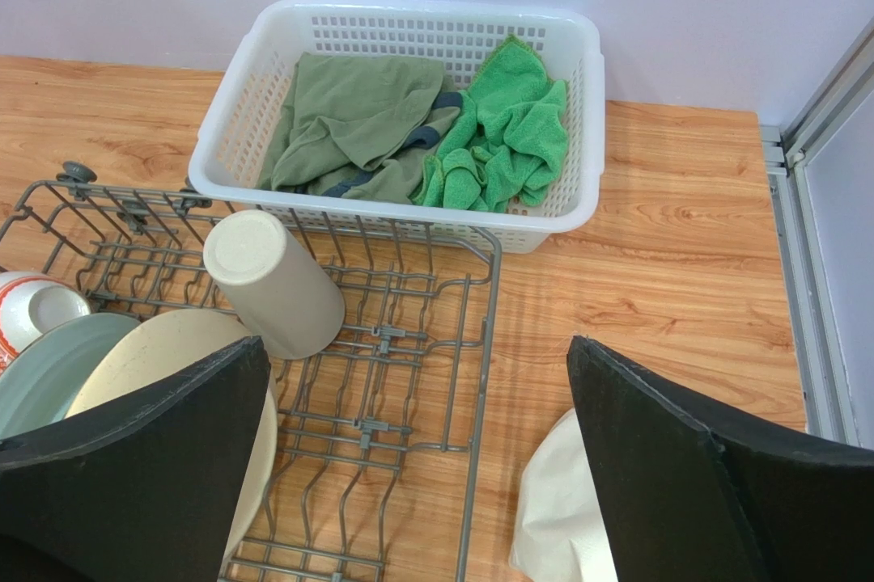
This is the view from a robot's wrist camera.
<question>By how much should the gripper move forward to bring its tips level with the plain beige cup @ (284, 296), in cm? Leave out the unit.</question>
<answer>15.3</answer>
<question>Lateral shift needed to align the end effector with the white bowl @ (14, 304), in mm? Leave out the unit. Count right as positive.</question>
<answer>-313</answer>
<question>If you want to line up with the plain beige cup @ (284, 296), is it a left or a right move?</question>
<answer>left</answer>
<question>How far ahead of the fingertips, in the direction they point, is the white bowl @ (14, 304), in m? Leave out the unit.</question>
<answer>0.162</answer>
